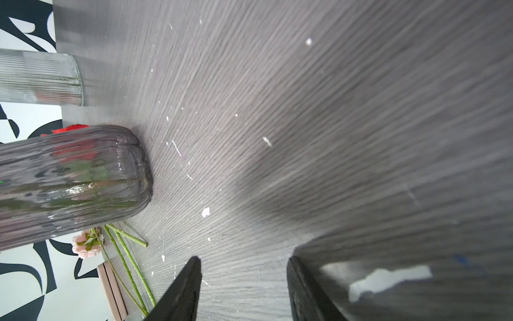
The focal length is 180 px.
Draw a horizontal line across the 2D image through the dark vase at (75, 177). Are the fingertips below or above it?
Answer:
Below.
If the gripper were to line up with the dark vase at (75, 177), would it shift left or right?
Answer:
Left.
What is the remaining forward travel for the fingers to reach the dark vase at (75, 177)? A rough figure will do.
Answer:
~8 cm.
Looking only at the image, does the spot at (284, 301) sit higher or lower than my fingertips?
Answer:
Lower.
